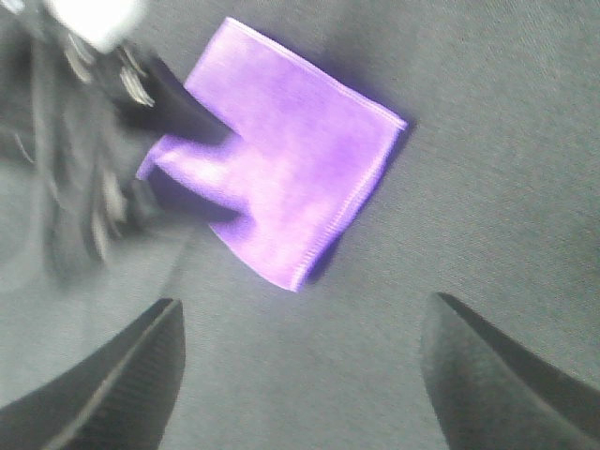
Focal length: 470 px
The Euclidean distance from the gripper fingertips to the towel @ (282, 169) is 256 mm.
